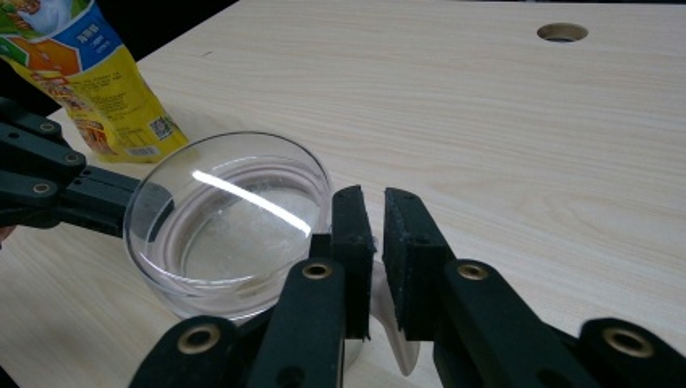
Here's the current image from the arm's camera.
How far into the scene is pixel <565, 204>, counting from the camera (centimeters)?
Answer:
About 23.7 cm.
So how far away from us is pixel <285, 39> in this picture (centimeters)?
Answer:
Roughly 49.6 cm.
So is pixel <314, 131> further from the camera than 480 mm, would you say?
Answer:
No.
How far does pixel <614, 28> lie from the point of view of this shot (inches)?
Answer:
That's 15.0 in.
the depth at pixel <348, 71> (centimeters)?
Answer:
Roughly 40.4 cm.
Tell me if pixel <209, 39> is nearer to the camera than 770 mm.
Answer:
Yes.
